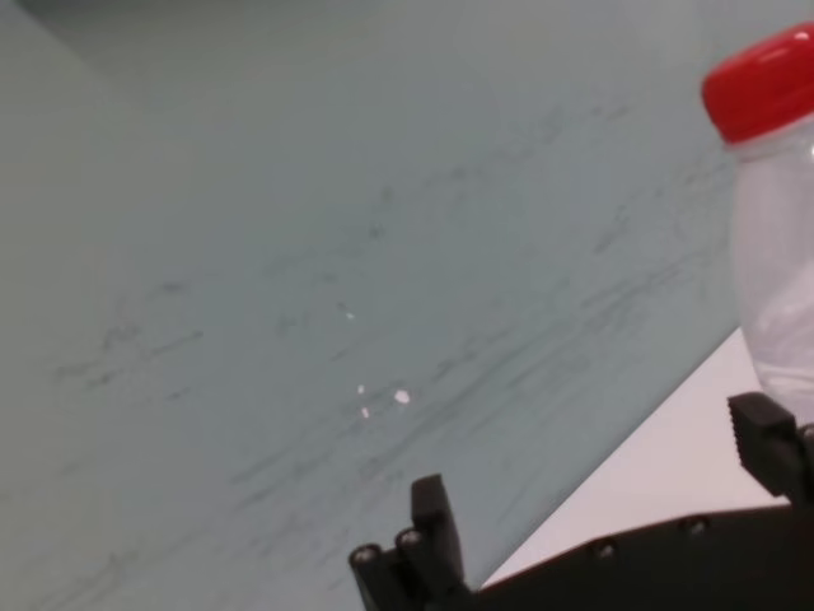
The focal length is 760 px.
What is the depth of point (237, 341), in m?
0.397
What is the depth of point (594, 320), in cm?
55.2
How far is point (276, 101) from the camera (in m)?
0.426
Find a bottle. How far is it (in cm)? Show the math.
Position in the image: (758, 94)
Edges: (758, 43), (758, 378)
Span in the image = 378 - 43 = 335 px
Physical span ≈ 8.5 cm
Depth = focal length × physical span / span in the image = 760 × 8.5 / 335 = 19.3 cm
